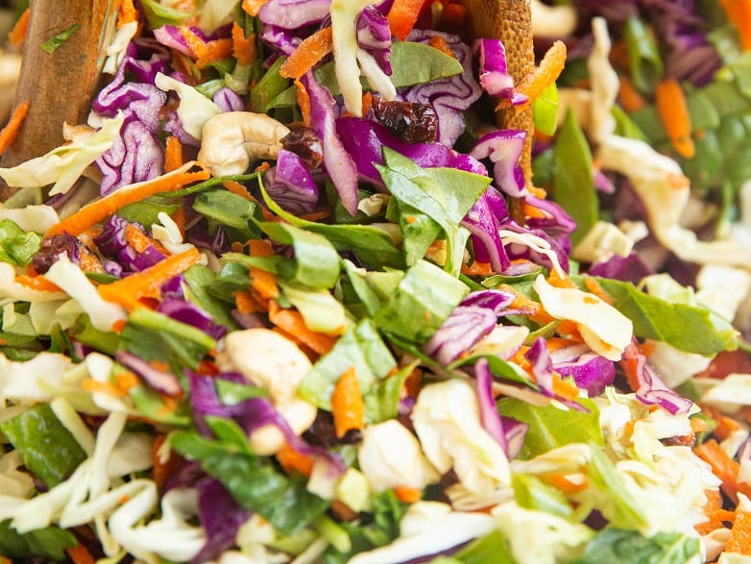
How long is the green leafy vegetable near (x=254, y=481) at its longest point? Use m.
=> 0.033 m
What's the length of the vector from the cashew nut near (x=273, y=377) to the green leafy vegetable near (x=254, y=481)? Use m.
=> 0.021 m
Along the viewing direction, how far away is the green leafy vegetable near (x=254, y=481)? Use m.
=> 0.299 m
